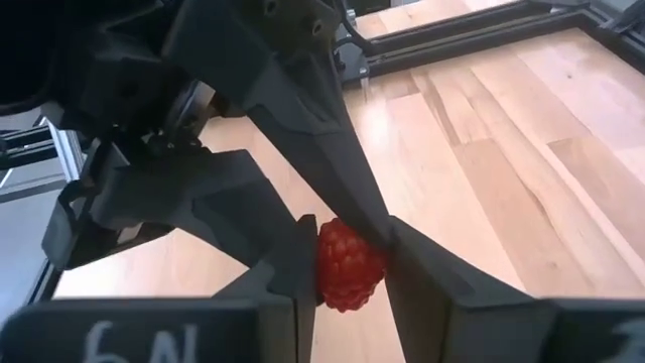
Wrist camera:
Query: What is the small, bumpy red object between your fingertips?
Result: A raspberry
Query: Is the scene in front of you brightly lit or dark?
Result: Brightly lit
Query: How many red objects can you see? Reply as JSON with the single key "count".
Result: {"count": 1}
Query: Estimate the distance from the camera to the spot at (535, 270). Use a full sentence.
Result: Relative to the camera, the spot at (535, 270) sits at a depth of 270 millimetres.
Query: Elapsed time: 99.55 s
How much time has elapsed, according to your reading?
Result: The elapsed time is 99.55 s.
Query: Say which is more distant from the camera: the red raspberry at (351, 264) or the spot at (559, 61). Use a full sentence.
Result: In terms of distance to the camera, between the red raspberry at (351, 264) and the spot at (559, 61) the larger belongs to the spot at (559, 61).
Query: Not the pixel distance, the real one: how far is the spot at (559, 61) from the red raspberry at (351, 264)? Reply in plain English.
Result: Straight-line distance, the spot at (559, 61) to the red raspberry at (351, 264): 472 millimetres.
